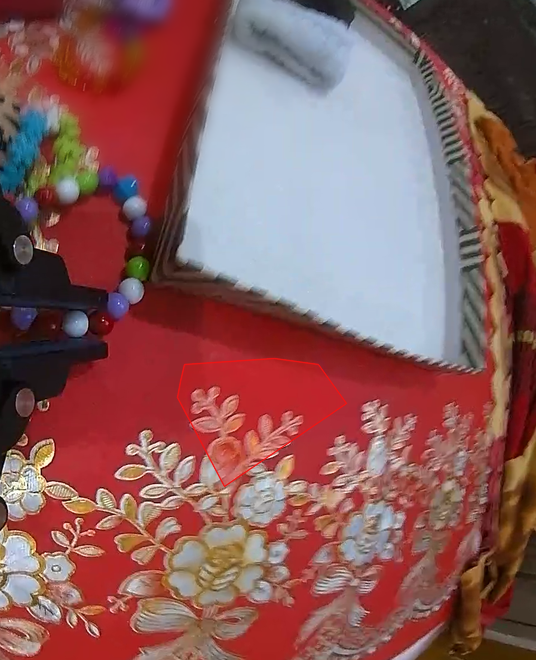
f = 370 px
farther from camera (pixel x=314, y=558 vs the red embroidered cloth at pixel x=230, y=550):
pixel x=314, y=558
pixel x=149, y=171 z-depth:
0.15 meters
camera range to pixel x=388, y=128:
0.26 meters
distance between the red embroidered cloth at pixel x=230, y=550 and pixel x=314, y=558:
0.06 meters
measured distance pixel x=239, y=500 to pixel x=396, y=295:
0.16 meters
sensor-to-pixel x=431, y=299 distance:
0.26 meters
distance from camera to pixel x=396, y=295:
0.23 meters
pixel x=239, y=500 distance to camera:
0.16 meters
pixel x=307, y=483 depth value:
0.18 meters
